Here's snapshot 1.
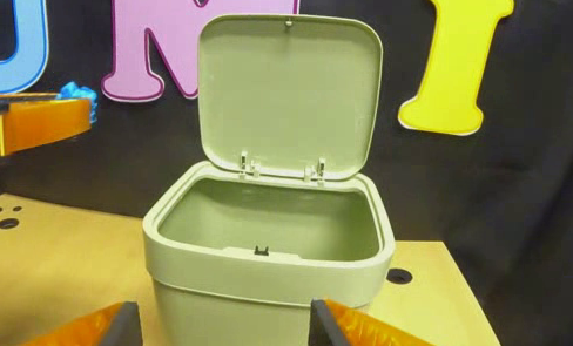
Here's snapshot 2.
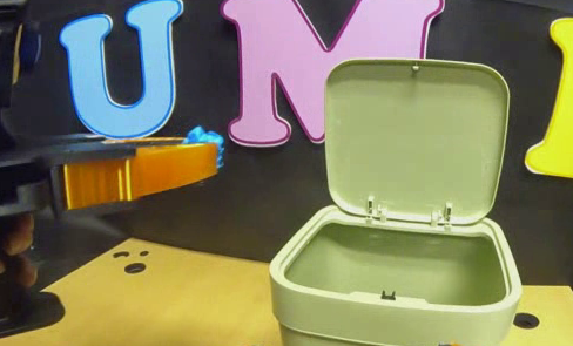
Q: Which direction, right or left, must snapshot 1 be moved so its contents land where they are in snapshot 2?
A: Right
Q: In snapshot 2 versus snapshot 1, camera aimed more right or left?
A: Left
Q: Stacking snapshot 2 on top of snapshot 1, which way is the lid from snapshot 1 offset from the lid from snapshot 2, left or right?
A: Left
